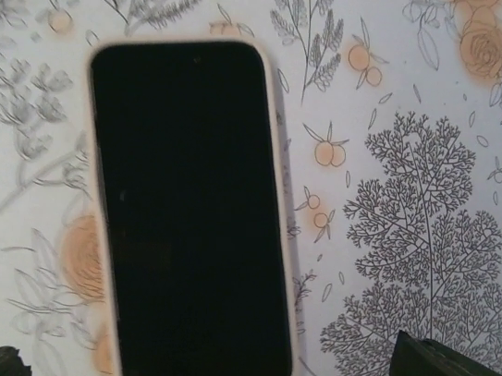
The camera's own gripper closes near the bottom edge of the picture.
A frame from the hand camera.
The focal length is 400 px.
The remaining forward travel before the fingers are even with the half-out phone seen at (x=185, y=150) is 0.086 m.
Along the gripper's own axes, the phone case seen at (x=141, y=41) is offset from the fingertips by 0.033 m to the left, 0.070 m up and 0.108 m forward.
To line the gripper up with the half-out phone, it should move 0.014 m to the left and 0.030 m up.
